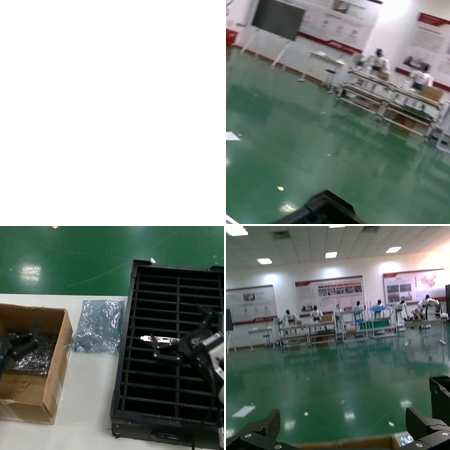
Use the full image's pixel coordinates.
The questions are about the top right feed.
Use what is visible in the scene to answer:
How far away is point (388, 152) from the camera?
489.6 cm

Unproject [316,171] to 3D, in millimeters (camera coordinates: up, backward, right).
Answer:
(-587, -2974, -212)

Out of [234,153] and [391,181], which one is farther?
[391,181]

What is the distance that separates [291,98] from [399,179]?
2.783 metres

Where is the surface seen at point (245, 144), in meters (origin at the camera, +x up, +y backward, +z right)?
(-0.320, -2.847, -0.902)

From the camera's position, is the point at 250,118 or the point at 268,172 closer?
the point at 268,172

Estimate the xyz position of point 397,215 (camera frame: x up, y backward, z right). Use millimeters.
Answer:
(-942, -2846, 532)

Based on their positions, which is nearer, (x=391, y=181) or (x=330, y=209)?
(x=330, y=209)

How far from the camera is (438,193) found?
157.42 inches

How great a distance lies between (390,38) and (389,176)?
617.4cm

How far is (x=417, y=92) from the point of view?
24.737 feet

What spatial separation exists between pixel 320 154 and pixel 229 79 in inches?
107.91

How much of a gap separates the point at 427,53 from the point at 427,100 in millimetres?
2325

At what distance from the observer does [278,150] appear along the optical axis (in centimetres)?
305.4

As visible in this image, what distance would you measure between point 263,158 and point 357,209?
3.063 ft

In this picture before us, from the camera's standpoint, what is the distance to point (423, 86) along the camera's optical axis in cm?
767.2

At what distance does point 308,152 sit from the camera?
132.74 inches

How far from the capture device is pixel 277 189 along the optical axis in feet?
7.533

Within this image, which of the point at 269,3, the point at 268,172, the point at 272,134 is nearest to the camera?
the point at 268,172

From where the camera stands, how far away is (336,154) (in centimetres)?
372.1

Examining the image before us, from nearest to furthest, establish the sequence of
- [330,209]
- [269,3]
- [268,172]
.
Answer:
[330,209]
[268,172]
[269,3]

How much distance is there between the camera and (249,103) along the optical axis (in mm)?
4291

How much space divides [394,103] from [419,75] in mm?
1126
